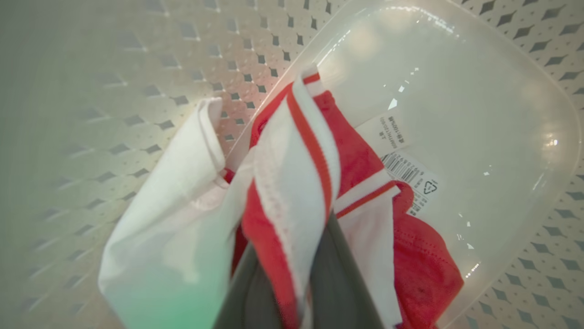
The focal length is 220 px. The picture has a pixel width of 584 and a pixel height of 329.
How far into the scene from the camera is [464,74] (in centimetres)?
15.1

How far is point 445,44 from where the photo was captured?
0.148 metres

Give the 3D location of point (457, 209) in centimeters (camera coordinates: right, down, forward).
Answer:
(12.1, 3.9, 16.2)

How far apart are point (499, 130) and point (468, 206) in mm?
58

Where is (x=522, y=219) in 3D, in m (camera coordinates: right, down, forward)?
(0.163, 0.044, 0.153)

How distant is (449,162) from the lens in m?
0.160

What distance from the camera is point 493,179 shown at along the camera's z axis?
0.157 meters

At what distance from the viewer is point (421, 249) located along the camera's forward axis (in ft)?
0.493

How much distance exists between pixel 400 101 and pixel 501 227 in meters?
0.118

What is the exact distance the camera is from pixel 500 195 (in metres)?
0.156

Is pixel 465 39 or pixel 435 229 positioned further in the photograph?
pixel 435 229

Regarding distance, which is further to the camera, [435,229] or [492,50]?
[435,229]

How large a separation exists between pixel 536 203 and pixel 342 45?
0.177 meters

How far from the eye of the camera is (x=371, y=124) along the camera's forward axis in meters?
0.164

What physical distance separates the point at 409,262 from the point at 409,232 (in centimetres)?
2.0

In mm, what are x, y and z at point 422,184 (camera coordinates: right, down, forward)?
(95, 20, 164)

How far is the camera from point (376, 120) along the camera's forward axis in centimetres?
16.4

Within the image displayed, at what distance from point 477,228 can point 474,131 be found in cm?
7.1

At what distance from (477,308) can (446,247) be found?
0.156ft

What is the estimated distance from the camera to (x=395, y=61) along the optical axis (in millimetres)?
157
